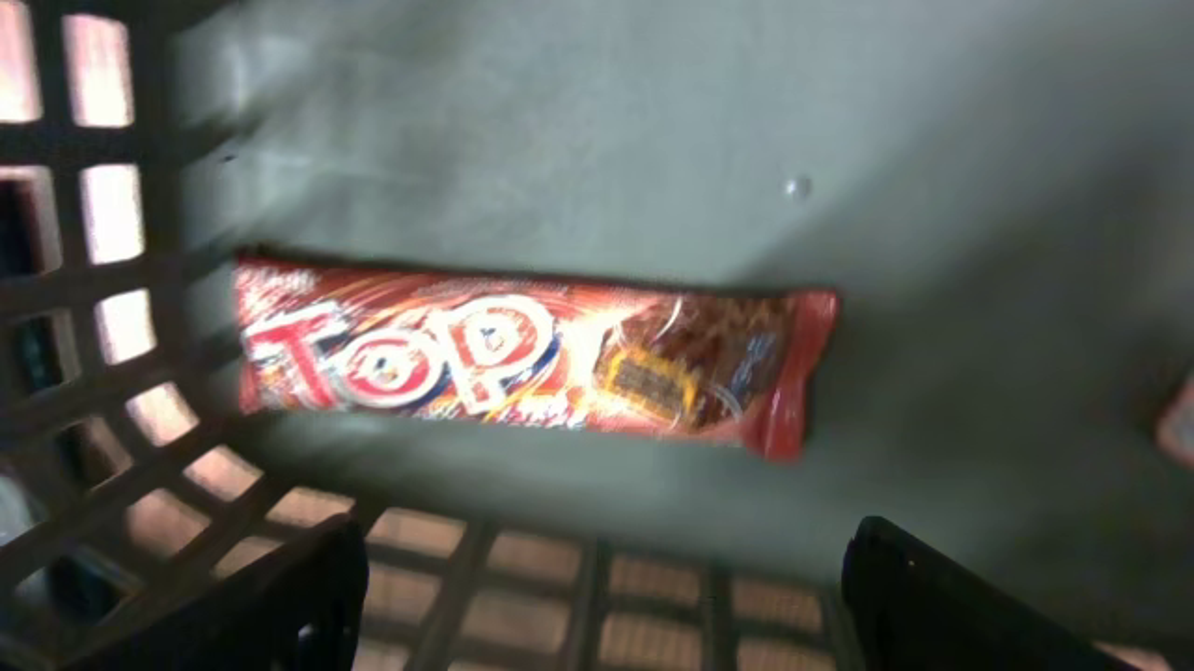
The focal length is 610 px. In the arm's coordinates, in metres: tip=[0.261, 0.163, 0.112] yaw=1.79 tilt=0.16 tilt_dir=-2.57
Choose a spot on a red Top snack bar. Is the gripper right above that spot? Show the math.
Red Top snack bar: pixel (532, 364)
Going straight down, the gripper lands at: (613, 377)
Error right in the image ≈ -0.023 m
Error up in the image ≈ 0.003 m
Image right, in the arm's axes = (cos(yaw), sin(yaw)) = (cos(1.79), sin(1.79)) = (-0.217, 0.976)
Image up, in the arm's axes = (-sin(yaw), cos(yaw)) = (-0.976, -0.217)
Move = error right * image right + error up * image up = -0.023 * (-0.217, 0.976) + 0.003 * (-0.976, -0.217) = (0.002, -0.023) m
Goal = tip + move = (0.261, 0.163) + (0.002, -0.023) = (0.263, 0.140) m
Distance to move = sqrt(0.002^2 + (-0.023)^2) = 0.023 m
Lined up (within 0.02 m)? 0.023 >= 0.02, so no
